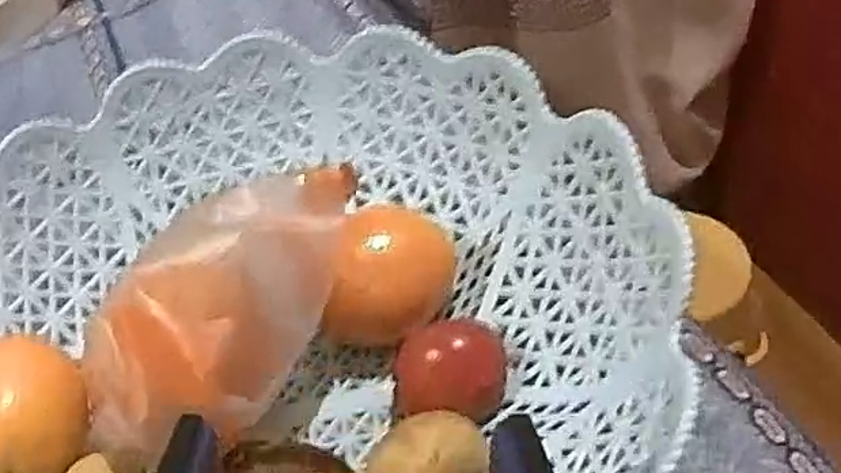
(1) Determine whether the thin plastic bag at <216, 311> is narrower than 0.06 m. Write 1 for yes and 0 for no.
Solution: 1
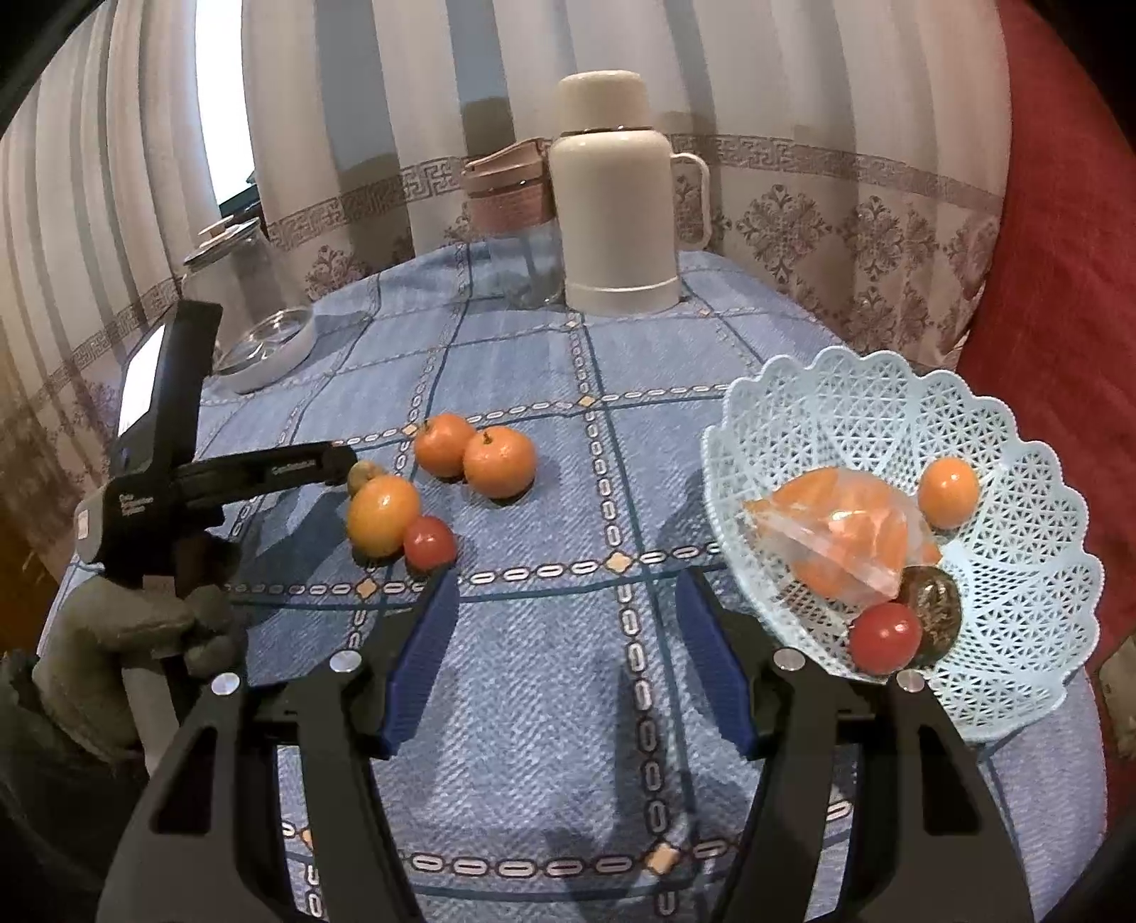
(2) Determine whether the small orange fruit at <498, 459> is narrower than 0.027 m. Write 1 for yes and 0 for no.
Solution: 0
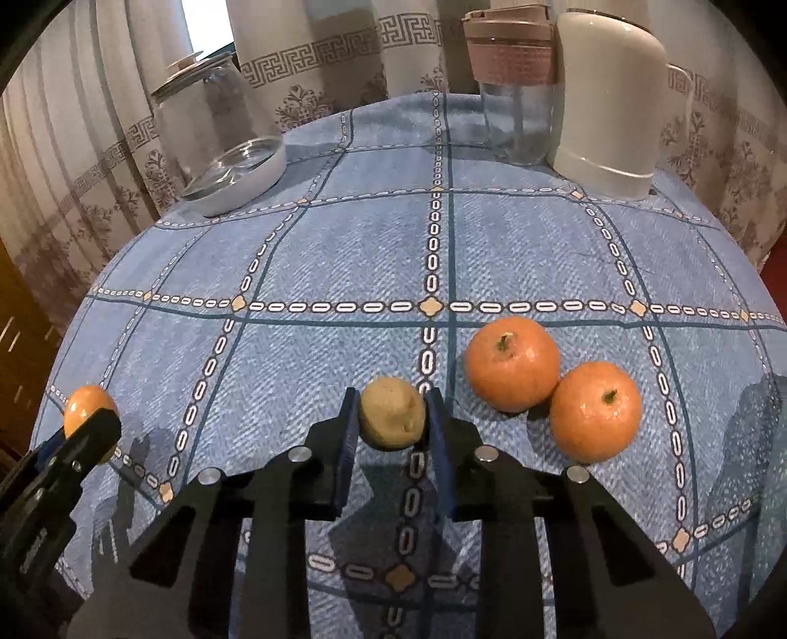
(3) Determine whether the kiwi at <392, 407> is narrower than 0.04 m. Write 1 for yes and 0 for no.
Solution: 1
